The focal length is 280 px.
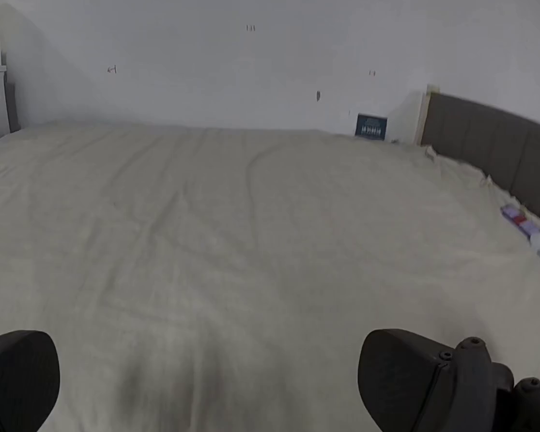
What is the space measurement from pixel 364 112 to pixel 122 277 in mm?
1320

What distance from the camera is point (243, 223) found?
464 millimetres

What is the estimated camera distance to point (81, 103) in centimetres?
104.0

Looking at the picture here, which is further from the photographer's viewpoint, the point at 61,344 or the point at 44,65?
the point at 44,65

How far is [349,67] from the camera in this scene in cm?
116.4

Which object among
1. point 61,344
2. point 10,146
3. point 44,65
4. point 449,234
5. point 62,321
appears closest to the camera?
point 61,344

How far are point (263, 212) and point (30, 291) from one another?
0.392 m

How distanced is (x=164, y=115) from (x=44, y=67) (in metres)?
0.720

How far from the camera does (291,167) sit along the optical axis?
73.1 cm

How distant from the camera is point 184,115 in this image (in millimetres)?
1165

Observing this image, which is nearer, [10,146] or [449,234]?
[449,234]

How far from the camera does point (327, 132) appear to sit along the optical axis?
47.79 inches

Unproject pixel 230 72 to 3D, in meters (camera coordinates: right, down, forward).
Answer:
(-0.153, -0.639, 1.105)

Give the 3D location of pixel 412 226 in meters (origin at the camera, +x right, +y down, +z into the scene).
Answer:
(0.301, 0.026, 0.538)

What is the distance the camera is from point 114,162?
61.5 cm

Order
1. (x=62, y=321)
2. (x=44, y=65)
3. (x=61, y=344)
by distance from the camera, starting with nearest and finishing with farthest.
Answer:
1. (x=61, y=344)
2. (x=62, y=321)
3. (x=44, y=65)

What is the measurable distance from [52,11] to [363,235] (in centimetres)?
159.5

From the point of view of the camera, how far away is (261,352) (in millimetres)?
262

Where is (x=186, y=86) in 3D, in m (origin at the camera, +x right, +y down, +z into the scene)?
(-0.359, -0.584, 1.103)

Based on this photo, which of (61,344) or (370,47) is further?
(370,47)

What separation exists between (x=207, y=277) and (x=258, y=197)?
0.801 ft

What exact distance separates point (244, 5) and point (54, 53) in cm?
96.5

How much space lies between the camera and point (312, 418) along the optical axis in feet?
0.683
